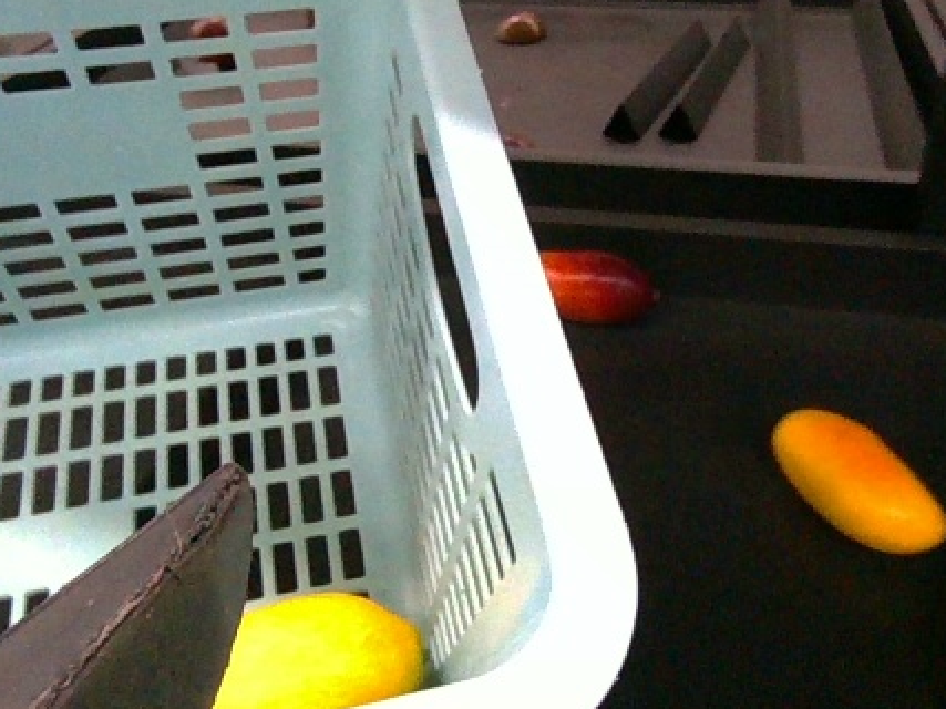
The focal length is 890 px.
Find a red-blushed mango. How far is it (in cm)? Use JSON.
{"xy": [601, 289], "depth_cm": 63.5}
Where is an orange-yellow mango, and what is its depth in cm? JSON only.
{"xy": [856, 477], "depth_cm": 56.2}
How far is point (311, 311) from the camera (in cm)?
43.8
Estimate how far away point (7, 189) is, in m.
0.349
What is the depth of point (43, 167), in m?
0.346
